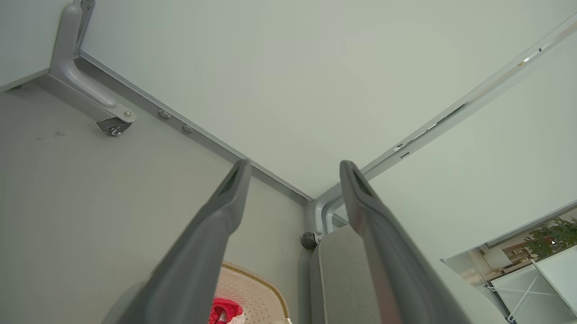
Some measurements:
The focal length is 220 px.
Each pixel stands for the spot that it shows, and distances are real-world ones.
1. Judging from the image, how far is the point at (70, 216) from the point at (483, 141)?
Approximately 1.181 metres
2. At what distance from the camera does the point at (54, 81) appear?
Approximately 0.523 metres
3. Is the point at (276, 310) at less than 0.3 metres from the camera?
No
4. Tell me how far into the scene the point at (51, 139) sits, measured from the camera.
Approximately 0.458 metres
